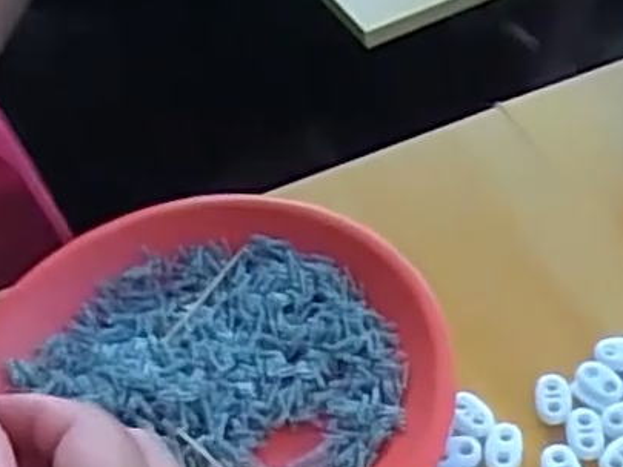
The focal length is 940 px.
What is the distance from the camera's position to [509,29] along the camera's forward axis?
897 millimetres

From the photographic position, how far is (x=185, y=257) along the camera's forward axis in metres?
0.449

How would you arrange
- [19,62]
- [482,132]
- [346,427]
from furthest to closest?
1. [19,62]
2. [482,132]
3. [346,427]

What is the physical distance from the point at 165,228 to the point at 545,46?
1.891ft

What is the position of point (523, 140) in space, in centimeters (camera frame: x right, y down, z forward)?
(11.7, -5.2, 51.4)

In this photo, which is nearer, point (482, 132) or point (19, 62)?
point (482, 132)

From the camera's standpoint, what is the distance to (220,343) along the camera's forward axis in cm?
41.4

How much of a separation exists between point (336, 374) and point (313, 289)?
4.4cm

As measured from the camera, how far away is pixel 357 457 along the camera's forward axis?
14.73 inches

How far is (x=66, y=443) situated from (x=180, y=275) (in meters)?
0.184

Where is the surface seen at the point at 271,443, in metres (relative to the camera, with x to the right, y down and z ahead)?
(-0.016, 0.085, 0.387)

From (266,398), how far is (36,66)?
73.2cm

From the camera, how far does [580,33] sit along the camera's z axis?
34.83 inches

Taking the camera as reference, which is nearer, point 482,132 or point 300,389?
point 300,389

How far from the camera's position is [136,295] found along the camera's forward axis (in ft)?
1.459

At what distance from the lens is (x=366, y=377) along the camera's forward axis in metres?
0.393

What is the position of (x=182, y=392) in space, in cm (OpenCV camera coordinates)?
(-5.2, 6.6, 40.1)

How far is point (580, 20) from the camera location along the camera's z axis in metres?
0.863

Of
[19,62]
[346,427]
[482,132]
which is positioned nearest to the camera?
[346,427]

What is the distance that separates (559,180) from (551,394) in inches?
7.10

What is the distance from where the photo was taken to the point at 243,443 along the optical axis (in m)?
0.388

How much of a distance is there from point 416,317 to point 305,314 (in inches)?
2.01
